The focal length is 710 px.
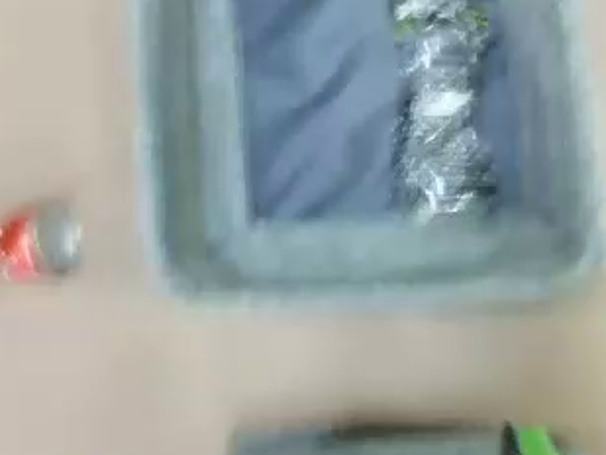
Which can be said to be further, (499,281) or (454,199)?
(454,199)

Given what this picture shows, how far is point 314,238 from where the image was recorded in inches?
16.30

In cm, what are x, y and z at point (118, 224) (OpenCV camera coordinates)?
(-12.2, -0.3, 45.9)

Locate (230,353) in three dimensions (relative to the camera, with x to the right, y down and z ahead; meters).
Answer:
(-0.046, 0.080, 0.442)

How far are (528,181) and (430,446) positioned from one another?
155mm

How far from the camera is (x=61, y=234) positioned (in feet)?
1.498

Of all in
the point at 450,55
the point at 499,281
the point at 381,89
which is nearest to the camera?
the point at 499,281

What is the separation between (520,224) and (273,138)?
15.3 centimetres

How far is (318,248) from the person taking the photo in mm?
412

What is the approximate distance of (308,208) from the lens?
0.418 meters

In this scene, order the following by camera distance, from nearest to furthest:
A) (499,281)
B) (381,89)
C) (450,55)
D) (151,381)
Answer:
(499,281), (450,55), (381,89), (151,381)

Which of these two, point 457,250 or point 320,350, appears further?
point 320,350

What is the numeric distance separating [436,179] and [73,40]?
0.264 metres

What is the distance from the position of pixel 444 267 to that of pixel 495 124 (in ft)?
0.286

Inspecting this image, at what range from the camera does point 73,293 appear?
1.538ft

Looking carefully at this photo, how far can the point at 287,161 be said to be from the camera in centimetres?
42.1

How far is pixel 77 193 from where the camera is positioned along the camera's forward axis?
18.38 inches

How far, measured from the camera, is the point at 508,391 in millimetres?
402

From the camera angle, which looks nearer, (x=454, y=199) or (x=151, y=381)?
(x=454, y=199)

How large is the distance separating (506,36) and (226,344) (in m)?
0.254

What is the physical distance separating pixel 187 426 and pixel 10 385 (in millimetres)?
144

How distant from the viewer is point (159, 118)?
1.204ft

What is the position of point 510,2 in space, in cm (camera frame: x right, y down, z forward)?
(12.1, -13.1, 38.9)
